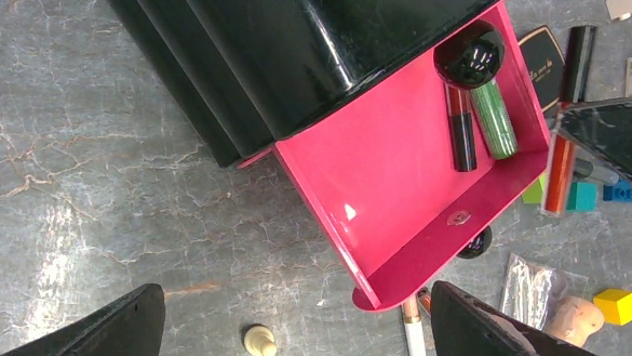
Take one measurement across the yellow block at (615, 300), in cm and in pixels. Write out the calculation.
True size ≈ 3.4 cm
Edges: (608, 289), (629, 321)
Size in the image = √((629 - 608)² + (321 - 289)²) = 38 px
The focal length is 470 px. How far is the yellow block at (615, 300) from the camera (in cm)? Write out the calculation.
Depth = focal length × true size / size in the image = 470 × 3.4 / 38 = 42.1 cm
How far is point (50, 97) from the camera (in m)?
0.29
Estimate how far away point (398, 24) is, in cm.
16.1
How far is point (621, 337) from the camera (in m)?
0.47
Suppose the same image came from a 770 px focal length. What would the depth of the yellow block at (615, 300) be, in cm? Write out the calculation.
Depth = focal length × true size / size in the image = 770 × 3.4 / 38 = 68.9 cm
